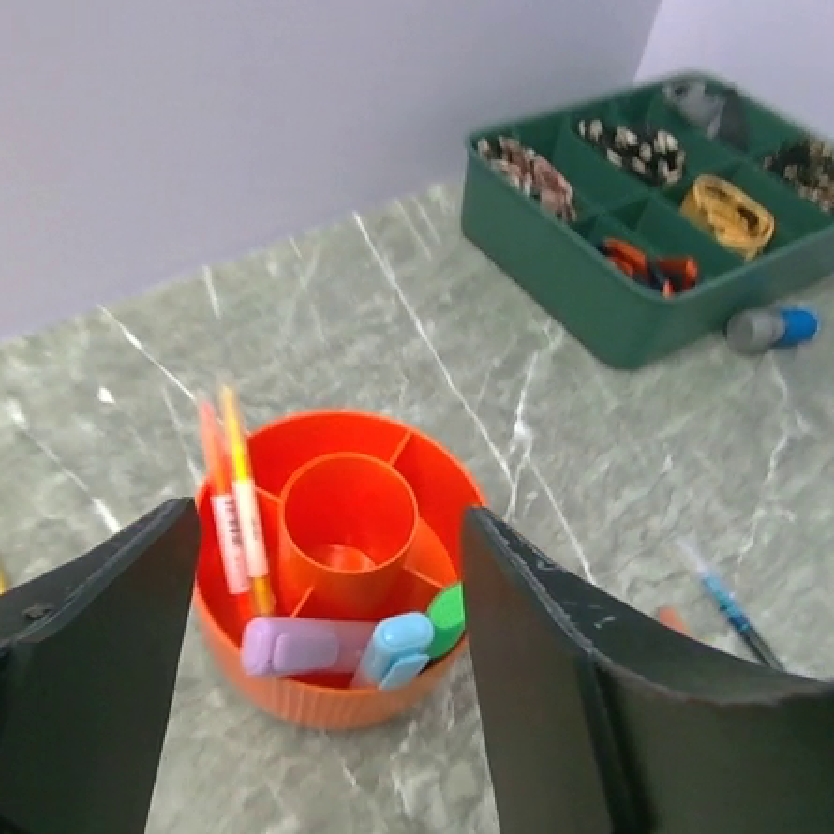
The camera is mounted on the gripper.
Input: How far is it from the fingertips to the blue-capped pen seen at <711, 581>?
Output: around 38.1 cm
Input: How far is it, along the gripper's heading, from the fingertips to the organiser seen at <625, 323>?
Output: around 31.4 cm
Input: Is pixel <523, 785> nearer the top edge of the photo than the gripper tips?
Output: no
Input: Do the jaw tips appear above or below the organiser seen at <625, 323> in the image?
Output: below
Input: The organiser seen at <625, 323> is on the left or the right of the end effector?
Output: right
